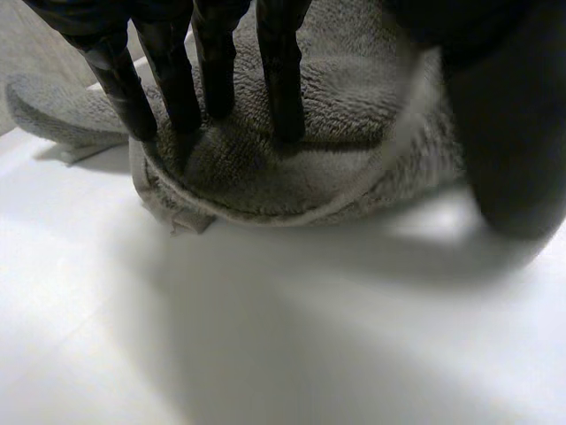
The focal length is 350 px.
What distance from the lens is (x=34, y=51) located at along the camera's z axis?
1.747ft

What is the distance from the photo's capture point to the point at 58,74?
1.839 feet

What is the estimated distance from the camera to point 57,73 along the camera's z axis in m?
0.559
